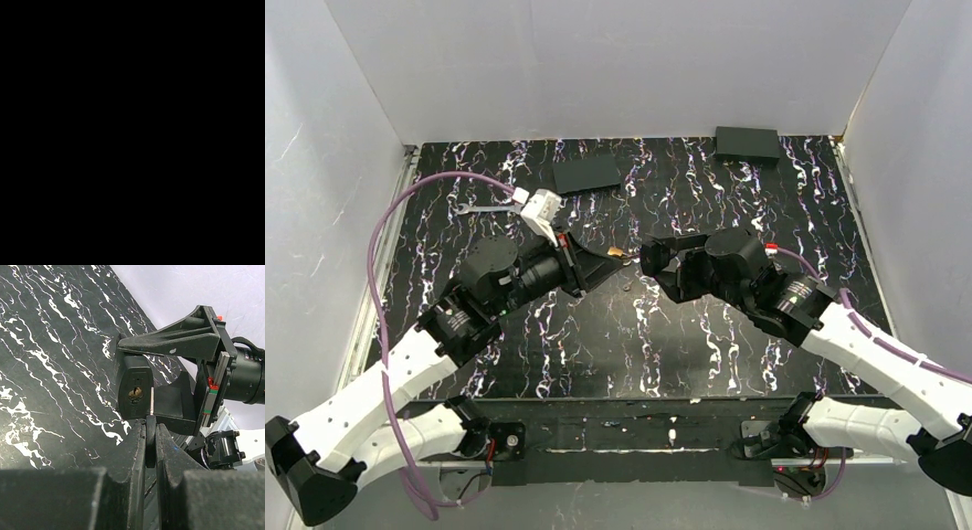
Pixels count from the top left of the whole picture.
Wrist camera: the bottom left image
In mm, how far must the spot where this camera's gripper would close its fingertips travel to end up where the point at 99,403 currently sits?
369

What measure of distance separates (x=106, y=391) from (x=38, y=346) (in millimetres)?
160

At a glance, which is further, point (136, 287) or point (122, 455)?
point (136, 287)

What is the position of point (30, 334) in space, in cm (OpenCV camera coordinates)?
(-19.8, -12.2, 48.5)

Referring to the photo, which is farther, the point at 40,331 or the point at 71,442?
the point at 40,331

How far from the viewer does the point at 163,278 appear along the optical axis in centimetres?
70.0

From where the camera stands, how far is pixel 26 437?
1.315 ft

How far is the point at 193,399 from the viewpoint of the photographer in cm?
25.5

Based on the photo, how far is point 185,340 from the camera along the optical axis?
184mm

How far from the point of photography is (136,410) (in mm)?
211

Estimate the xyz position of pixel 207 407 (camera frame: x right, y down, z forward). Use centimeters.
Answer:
(7.1, 0.9, 21.8)

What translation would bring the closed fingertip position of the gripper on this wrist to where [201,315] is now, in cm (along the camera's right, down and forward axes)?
(6.2, -10.6, 9.9)

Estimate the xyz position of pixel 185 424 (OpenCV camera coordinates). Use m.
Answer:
(0.053, 0.026, 0.231)

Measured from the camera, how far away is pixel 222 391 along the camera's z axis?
0.204 meters

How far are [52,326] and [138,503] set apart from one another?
1.703 ft

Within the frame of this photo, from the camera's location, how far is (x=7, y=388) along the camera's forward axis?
417 millimetres

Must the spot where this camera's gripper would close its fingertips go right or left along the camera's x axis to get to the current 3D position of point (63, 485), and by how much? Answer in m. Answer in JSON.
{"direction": "left", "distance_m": 0.021}

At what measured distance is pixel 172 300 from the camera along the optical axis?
711 mm

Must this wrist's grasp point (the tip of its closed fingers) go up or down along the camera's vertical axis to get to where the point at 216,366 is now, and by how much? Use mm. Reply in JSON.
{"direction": "up", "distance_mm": 48}

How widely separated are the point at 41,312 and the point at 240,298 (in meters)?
0.486

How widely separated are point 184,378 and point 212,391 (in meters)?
0.088

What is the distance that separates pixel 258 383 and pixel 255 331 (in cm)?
47.5

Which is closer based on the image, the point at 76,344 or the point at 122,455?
the point at 122,455

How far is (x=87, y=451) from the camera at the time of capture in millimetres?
450

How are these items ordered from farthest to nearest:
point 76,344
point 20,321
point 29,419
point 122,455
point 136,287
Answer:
point 136,287 > point 76,344 > point 20,321 > point 29,419 > point 122,455

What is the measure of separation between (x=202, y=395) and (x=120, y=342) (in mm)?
89

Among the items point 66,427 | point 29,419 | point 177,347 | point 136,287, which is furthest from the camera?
point 136,287
